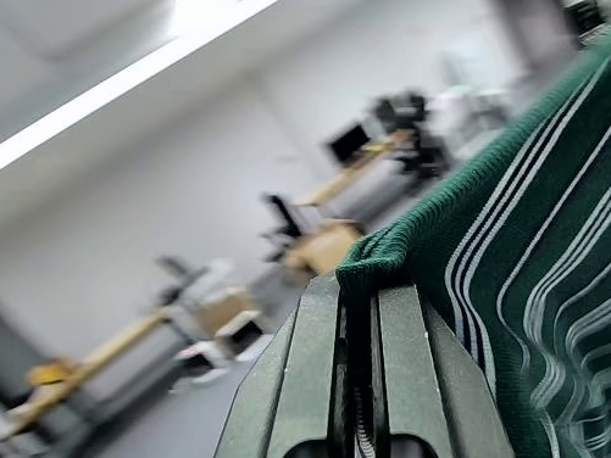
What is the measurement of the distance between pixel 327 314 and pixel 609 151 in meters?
0.089

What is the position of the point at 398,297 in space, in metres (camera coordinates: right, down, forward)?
(0.018, 0.013, 0.068)

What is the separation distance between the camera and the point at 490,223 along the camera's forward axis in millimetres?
89

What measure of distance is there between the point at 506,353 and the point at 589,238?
4.3 centimetres

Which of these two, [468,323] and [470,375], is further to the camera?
[468,323]

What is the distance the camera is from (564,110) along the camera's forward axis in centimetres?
8.9

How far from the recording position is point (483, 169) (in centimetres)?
8.7

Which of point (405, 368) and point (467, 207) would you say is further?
point (467, 207)

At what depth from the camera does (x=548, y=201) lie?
9.3 cm

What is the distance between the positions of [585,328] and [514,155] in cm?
7.1

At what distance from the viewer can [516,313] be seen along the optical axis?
9.7 cm

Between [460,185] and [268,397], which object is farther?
[460,185]

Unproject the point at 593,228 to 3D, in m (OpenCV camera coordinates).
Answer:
(0.082, 0.000, 0.099)

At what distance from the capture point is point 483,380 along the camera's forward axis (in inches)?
2.16

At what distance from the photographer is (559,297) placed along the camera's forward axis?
0.104 meters

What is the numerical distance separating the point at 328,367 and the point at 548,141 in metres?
0.078

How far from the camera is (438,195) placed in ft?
0.271

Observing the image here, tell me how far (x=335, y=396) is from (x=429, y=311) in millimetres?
23

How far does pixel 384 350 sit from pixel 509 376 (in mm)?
50

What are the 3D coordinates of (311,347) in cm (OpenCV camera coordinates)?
(0.1, 2.1, 6.2)

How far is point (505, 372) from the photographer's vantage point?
0.088 metres
